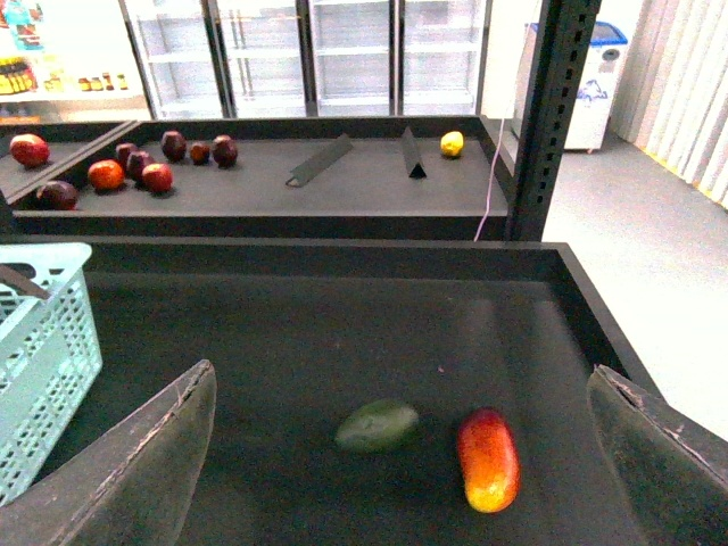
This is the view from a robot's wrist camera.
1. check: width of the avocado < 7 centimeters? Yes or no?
yes
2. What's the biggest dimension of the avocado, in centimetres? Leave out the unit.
8.9
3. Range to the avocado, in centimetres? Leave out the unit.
51.0
